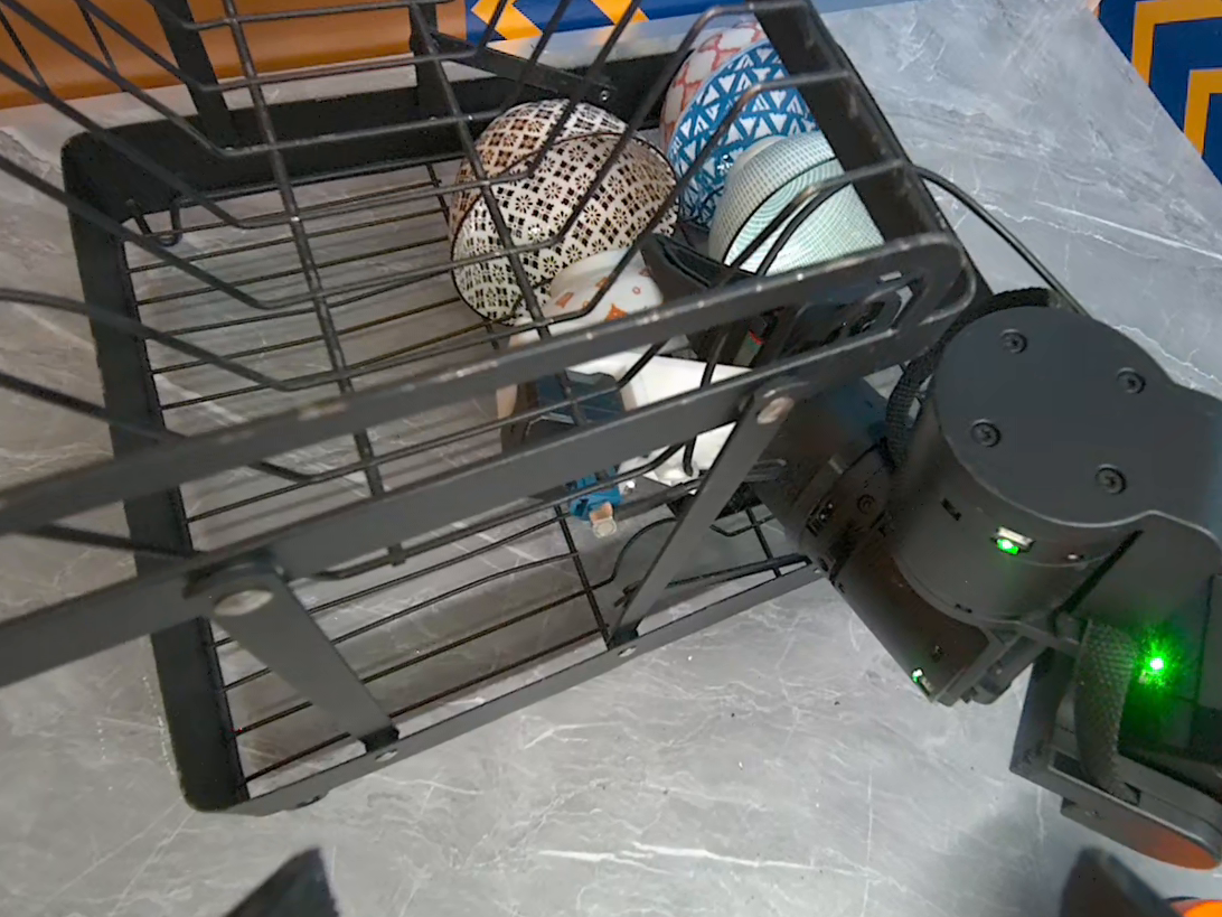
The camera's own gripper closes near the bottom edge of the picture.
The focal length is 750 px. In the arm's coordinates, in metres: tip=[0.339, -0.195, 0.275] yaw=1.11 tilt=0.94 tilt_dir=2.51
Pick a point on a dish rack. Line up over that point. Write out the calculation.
Dish rack: pixel (196, 38)
Where the gripper would land: (555, 871)
Gap right in the picture ~ -0.176 m
Gap up in the picture ~ 0.287 m
Picture right, in the arm's axes = (cos(yaw), sin(yaw)) = (cos(1.11), sin(1.11)) = (0.445, 0.896)
Picture up, in the arm's axes = (-sin(yaw), cos(yaw)) = (-0.896, 0.445)
Move = gap right * picture right + gap up * picture up = -0.176 * (0.445, 0.896) + 0.287 * (-0.896, 0.445) = (-0.335, -0.030) m
Goal = tip + move = (0.339, -0.195) + (-0.335, -0.030) = (0.004, -0.225) m
Length of the move = sqrt((-0.335)**2 + (-0.030)**2) = 0.336 m
Already lined up (within 0.02 m)? 0.336 >= 0.02, so no
